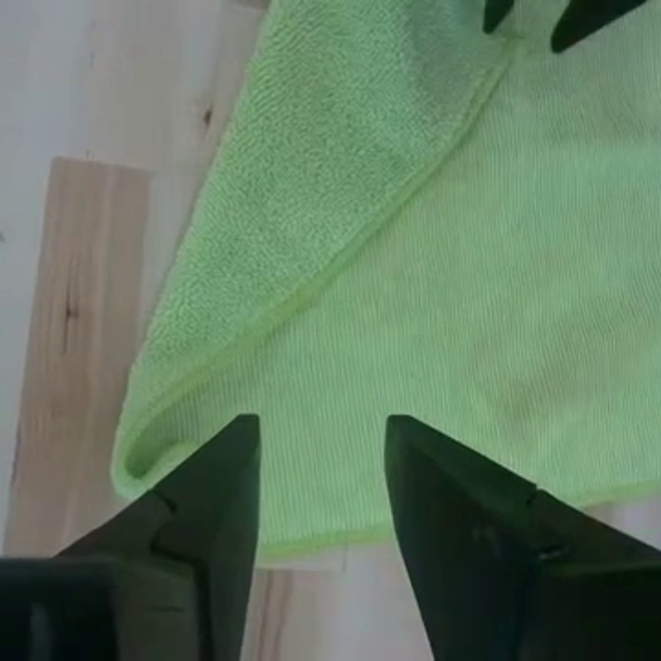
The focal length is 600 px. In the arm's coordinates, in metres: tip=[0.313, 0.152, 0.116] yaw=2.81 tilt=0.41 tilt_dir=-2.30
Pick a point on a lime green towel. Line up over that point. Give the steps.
Lime green towel: pixel (483, 314)
Going straight down, the gripper lands at: (239, 386)
Gap right in the picture ≈ 0.106 m
Gap up in the picture ≈ 0.030 m
Picture right, in the arm's axes = (cos(yaw), sin(yaw)) = (cos(2.81), sin(2.81)) = (-0.946, 0.326)
Picture up, in the arm's axes = (-sin(yaw), cos(yaw)) = (-0.326, -0.946)
Move = gap right * picture right + gap up * picture up = 0.106 * (-0.946, 0.326) + 0.030 * (-0.326, -0.946) = (-0.110, 0.006) m
New position = tip + move = (0.313, 0.152) + (-0.110, 0.006) = (0.203, 0.158) m
Distance to move = sqrt((-0.110)^2 + 0.006^2) = 0.110 m
Lined up before the move (within 0.02 m)? 0.110 >= 0.02, so no
